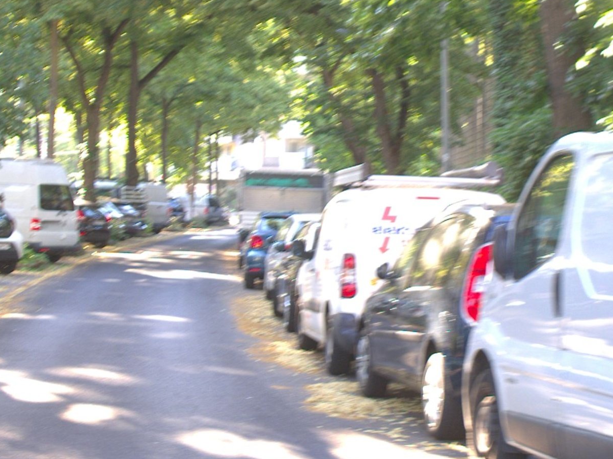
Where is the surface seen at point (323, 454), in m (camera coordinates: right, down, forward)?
(0.11, 1.45, 11.37)

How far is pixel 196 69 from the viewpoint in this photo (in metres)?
71.1

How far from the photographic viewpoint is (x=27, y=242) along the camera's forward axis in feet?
116

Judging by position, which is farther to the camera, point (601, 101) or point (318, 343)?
point (601, 101)

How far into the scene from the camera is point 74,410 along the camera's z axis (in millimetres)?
13746

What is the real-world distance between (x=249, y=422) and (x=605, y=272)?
5327 millimetres

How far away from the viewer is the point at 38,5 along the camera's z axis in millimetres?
47054

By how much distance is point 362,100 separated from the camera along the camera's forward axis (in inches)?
2258

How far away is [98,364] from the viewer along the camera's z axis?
58.8 feet

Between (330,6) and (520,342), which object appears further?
(330,6)

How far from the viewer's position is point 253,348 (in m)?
20.0

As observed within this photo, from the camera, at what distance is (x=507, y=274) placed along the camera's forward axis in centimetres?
931

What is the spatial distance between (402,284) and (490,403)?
3.79 meters

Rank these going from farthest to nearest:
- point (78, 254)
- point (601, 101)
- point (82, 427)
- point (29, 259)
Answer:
point (78, 254) → point (29, 259) → point (601, 101) → point (82, 427)

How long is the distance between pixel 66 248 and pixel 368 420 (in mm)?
28296

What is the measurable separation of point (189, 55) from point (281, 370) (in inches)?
2038

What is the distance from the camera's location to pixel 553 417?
880 centimetres

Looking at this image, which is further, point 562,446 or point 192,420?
point 192,420

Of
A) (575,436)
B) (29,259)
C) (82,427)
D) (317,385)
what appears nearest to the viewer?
(575,436)

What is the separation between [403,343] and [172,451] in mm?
2597

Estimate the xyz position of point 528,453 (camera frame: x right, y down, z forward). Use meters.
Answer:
(1.15, 1.16, 9.08)

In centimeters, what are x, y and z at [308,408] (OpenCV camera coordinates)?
(2, 143, 1406)

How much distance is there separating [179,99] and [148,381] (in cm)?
6251
